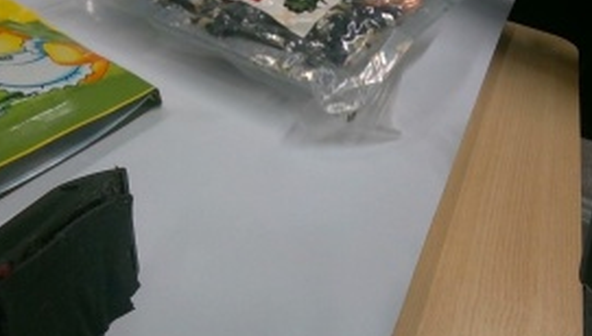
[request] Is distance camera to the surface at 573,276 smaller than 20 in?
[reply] yes
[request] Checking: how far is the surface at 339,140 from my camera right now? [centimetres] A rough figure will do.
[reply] About 24 cm from the camera.
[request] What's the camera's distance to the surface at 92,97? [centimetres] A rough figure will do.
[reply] Depth: 21 cm.
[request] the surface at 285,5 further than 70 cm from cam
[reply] no
